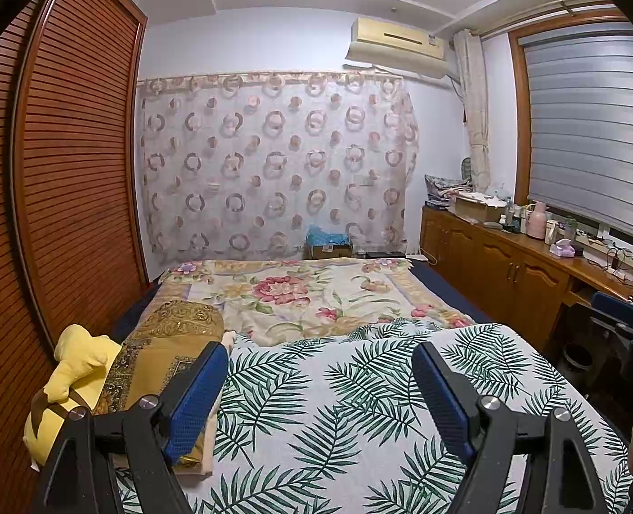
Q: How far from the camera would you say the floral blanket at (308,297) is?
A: roughly 117.5 centimetres
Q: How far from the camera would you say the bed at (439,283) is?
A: roughly 133.8 centimetres
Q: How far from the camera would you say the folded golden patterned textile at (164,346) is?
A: roughly 29.9 centimetres
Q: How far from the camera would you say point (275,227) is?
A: roughly 211.6 centimetres
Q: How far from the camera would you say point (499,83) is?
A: roughly 155.1 centimetres
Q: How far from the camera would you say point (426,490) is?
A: roughly 18.8 centimetres
